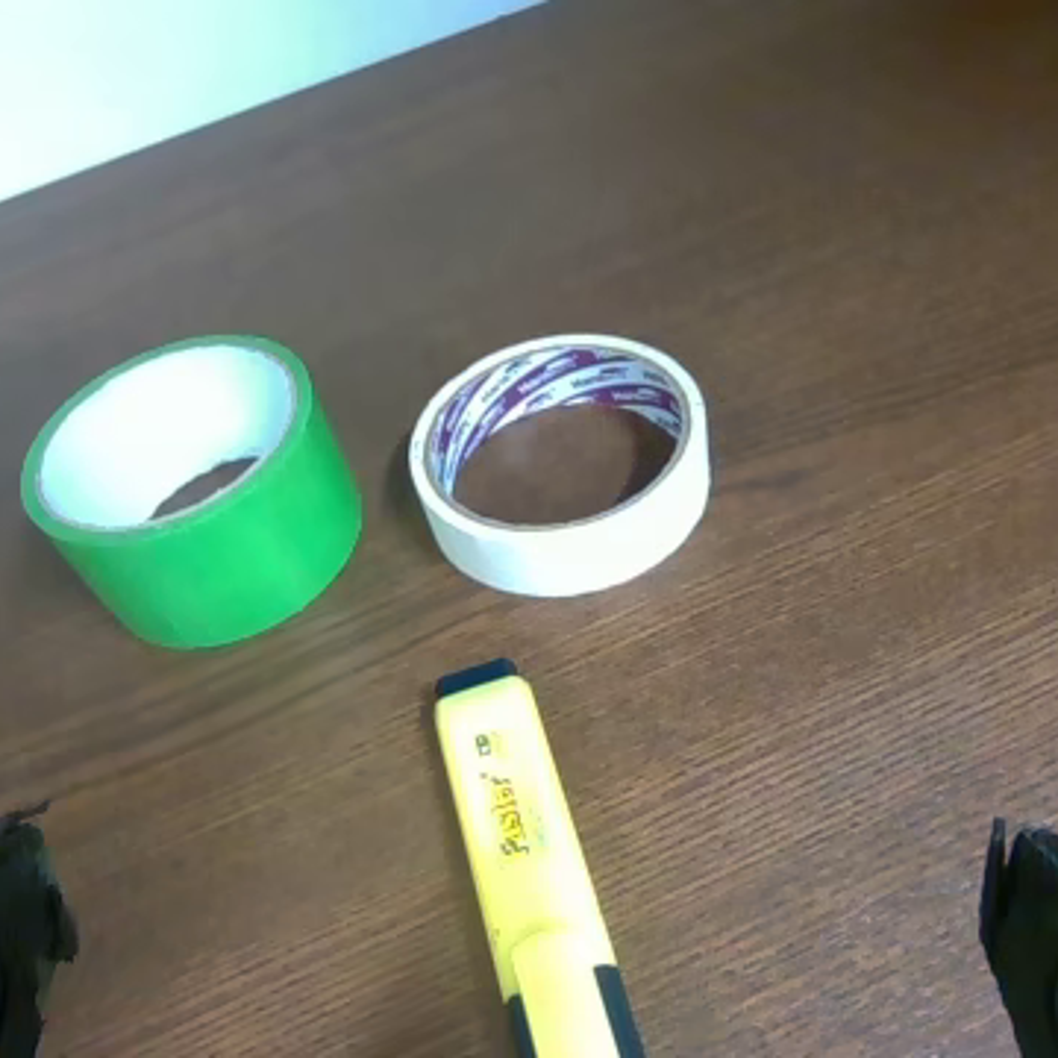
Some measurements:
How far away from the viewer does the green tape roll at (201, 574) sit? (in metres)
0.266 m
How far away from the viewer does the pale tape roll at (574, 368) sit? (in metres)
0.318 m
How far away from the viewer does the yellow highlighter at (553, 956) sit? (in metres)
0.197 m
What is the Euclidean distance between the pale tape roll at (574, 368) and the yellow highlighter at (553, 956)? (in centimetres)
18.7 cm
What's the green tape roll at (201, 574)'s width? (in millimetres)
80 mm
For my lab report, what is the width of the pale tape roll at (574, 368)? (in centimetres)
8.5 cm
